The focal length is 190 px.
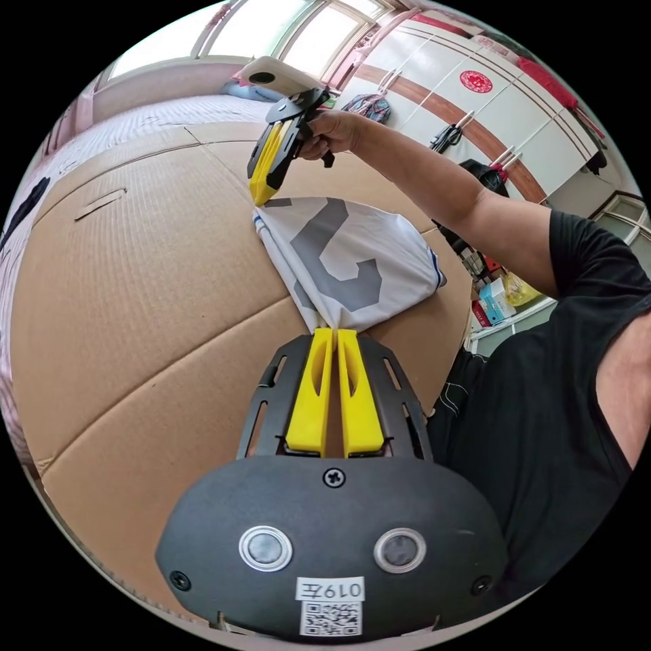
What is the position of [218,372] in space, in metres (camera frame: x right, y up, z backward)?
(-0.114, -0.042, -0.176)

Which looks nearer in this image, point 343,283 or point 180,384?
point 180,384

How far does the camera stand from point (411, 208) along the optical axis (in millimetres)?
666

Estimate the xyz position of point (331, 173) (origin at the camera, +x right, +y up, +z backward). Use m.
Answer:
(0.009, 0.479, -0.465)

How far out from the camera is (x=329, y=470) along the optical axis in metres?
0.050

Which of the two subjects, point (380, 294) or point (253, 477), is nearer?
point (253, 477)

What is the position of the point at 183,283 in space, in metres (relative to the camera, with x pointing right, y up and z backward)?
(-0.174, 0.058, -0.186)

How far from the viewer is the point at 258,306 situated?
0.224m

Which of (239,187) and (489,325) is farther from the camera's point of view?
(489,325)

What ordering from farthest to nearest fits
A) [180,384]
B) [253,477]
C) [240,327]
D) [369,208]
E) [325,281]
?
[369,208] > [325,281] > [240,327] > [180,384] > [253,477]

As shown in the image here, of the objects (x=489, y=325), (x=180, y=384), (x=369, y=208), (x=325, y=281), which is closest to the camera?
(x=180, y=384)

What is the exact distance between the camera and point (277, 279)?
0.250 metres

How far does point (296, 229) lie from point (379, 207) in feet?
1.235

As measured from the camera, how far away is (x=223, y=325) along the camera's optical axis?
196 mm

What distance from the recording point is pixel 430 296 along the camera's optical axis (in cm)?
43.2

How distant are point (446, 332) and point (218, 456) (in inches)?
19.44

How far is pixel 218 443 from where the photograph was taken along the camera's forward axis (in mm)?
150

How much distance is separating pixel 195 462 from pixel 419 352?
1.243ft

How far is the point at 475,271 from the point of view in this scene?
2086mm

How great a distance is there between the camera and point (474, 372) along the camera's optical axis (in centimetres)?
36.3

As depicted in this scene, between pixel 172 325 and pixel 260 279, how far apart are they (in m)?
0.124

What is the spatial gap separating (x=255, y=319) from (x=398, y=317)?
0.251 meters

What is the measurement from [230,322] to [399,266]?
320mm
